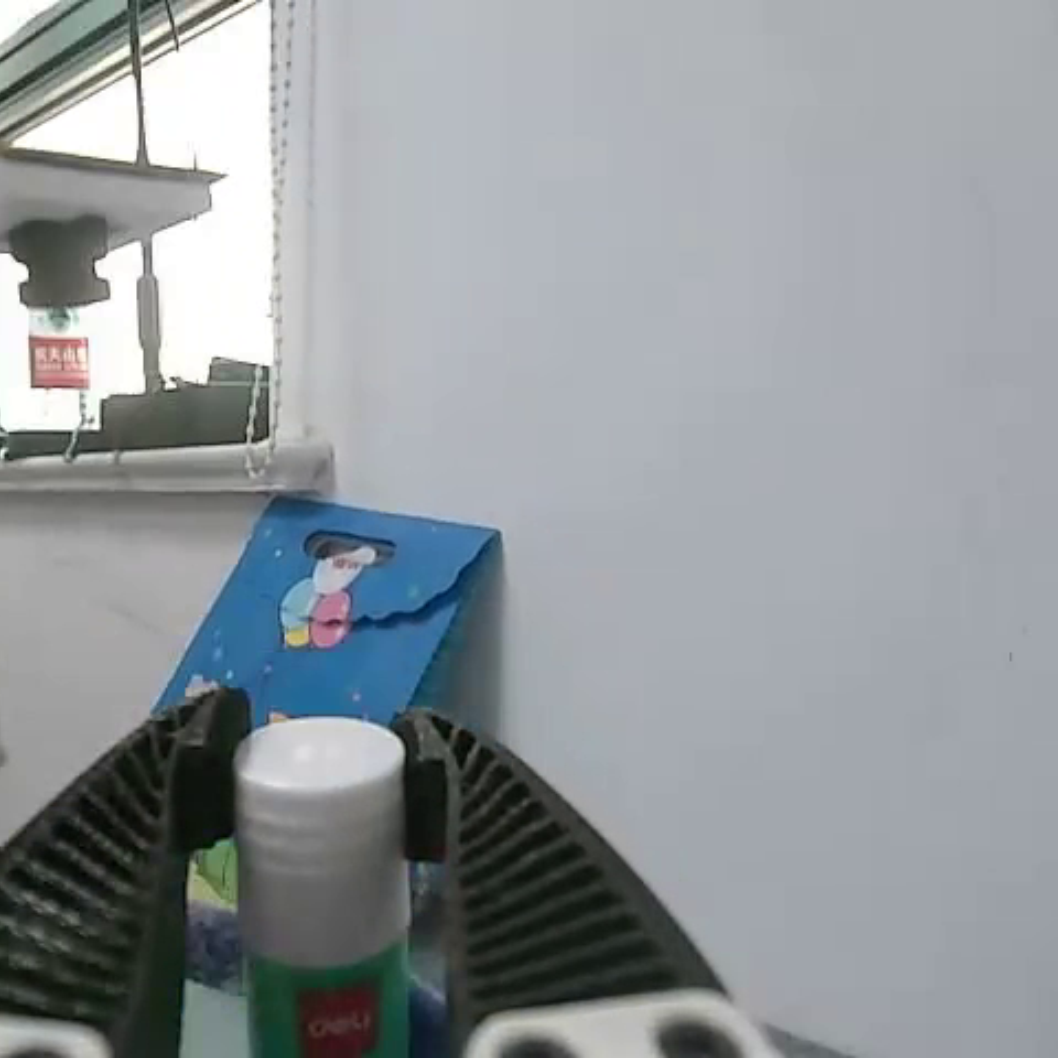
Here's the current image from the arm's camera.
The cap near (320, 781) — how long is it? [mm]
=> 28
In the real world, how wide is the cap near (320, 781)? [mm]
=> 19
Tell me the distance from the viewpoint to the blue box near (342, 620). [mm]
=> 563
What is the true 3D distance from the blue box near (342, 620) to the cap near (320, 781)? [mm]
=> 452
